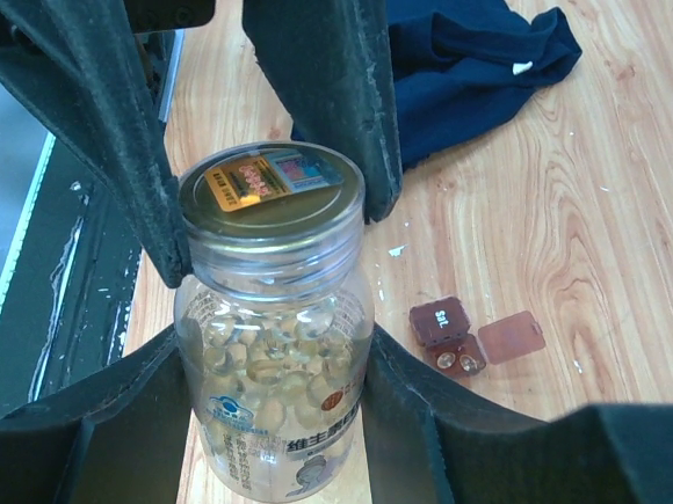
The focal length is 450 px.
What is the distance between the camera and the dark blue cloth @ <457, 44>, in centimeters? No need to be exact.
That's 39 cm.
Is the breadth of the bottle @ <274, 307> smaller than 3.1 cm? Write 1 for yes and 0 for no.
0
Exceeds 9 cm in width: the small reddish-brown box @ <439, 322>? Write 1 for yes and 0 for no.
0
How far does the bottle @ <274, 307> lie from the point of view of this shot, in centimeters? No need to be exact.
It's about 9 cm away.
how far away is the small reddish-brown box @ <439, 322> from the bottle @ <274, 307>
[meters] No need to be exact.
That's roughly 0.26 m.
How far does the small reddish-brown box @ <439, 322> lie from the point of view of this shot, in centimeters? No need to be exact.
I'd estimate 33 cm.
